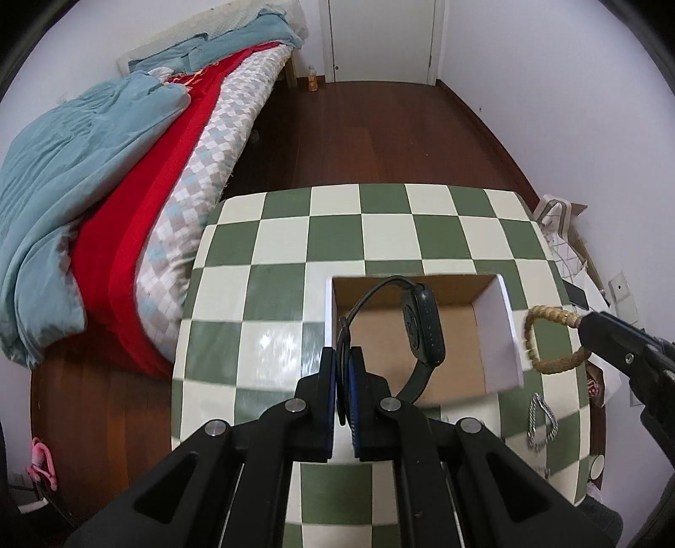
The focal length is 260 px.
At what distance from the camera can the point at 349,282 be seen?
0.817ft

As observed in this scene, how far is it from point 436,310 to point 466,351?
0.668 ft

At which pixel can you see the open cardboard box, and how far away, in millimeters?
(500, 337), 227 millimeters

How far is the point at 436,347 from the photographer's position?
10.4cm

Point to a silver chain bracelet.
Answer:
(540,422)

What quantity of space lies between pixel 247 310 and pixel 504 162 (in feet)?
4.757

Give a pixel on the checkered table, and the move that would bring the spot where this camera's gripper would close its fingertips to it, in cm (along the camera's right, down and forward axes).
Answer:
(278,253), offset (-8.3, -7.9, 21.2)

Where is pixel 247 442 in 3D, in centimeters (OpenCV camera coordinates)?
(-2.8, 4.7, 6.3)

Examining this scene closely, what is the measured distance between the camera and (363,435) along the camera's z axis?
69 millimetres

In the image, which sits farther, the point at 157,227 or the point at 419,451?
the point at 157,227

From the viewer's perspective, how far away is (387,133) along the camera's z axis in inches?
47.99

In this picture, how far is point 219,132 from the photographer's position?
0.517 metres

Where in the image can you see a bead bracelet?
[544, 337]

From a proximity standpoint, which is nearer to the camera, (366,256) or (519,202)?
(366,256)

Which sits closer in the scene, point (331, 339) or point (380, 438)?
point (380, 438)

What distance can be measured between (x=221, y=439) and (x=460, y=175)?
50.86 inches

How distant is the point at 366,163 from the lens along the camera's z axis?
1089 millimetres

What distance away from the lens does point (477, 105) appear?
1181 millimetres

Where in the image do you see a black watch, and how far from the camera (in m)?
(422, 325), 0.106 m

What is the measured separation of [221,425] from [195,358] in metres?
0.263

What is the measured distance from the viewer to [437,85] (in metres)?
1.631

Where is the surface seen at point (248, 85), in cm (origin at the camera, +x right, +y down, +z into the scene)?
(-32.8, -71.9, 68.0)
